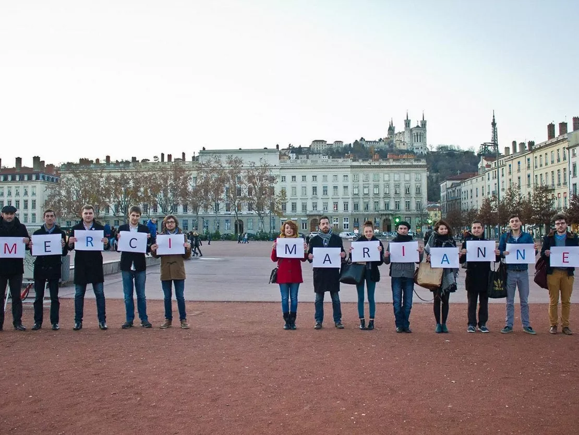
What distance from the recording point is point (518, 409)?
589 centimetres

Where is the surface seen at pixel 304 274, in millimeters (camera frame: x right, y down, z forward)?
(655, 2505, 23766)

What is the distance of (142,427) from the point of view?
538 centimetres

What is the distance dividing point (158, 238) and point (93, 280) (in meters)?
1.47

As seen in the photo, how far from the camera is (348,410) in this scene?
586 cm

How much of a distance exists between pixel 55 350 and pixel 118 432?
3.95m

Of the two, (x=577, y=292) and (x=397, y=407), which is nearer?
(x=397, y=407)

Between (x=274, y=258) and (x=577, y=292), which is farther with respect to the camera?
(x=577, y=292)

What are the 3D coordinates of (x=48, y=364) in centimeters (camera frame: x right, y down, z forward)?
(-347, 211, 775)

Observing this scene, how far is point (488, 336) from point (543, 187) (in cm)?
5792

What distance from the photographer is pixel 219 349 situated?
8.69m

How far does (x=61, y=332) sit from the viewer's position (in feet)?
33.1

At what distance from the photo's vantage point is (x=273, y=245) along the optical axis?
36.0 feet

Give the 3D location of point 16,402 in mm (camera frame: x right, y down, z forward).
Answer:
(-3085, 2092, 6094)

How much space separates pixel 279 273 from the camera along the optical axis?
34.8 feet

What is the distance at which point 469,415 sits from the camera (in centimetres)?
568

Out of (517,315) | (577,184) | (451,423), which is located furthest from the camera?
(577,184)

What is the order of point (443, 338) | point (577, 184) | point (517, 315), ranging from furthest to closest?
point (577, 184) > point (517, 315) > point (443, 338)

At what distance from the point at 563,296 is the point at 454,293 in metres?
6.76

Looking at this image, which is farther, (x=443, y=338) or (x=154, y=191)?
(x=154, y=191)

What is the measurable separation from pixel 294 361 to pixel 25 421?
144 inches

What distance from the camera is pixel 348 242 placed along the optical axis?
78.2 metres

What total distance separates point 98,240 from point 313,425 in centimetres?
669
